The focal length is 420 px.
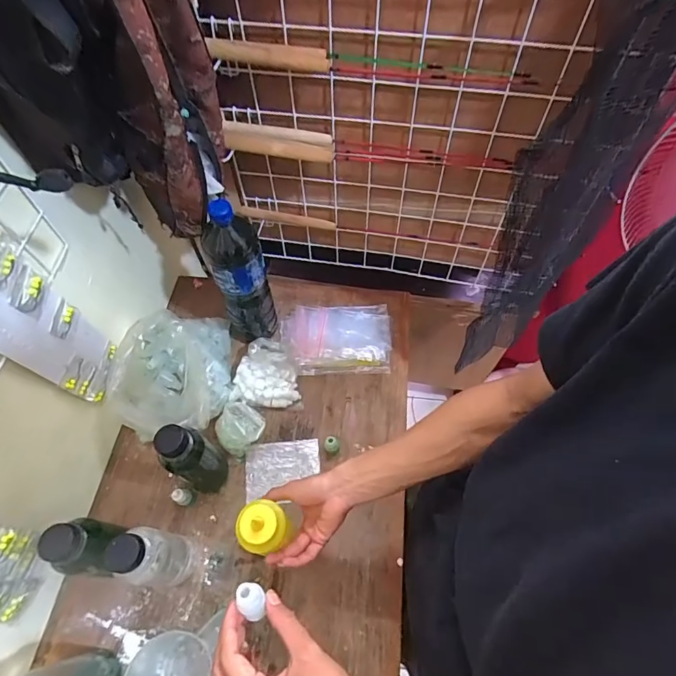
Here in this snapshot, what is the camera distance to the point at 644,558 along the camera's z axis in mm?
220

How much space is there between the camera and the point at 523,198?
676mm

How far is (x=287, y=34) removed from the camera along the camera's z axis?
1.781 ft

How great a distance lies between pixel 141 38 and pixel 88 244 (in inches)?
12.30

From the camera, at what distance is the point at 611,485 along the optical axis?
0.25m

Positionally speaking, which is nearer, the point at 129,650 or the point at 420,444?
the point at 420,444

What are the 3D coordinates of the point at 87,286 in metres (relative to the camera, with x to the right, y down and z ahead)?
(-0.371, -0.076, 0.627)

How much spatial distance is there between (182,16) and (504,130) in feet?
1.41

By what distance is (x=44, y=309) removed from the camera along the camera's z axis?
509mm

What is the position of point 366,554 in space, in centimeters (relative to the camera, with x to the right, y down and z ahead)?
(4.3, 32.6, 63.5)

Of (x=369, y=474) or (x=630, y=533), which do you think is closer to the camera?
(x=630, y=533)

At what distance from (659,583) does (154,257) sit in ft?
2.66

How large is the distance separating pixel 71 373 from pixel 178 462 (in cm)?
19.8

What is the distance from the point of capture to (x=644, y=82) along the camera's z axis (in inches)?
19.89

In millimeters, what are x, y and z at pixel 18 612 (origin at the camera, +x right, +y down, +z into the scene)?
(-388, 333, 513)

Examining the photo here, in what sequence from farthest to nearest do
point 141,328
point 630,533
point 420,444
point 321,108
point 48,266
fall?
point 141,328
point 321,108
point 48,266
point 420,444
point 630,533

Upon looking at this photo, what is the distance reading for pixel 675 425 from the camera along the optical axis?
8.65 inches

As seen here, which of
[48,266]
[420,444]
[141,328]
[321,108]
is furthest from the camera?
[141,328]

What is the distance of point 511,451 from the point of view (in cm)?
35.5

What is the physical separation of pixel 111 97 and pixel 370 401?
57.3 centimetres

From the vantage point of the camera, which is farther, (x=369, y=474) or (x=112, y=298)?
(x=112, y=298)

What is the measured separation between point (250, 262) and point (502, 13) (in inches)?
17.26

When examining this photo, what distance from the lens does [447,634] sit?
400mm
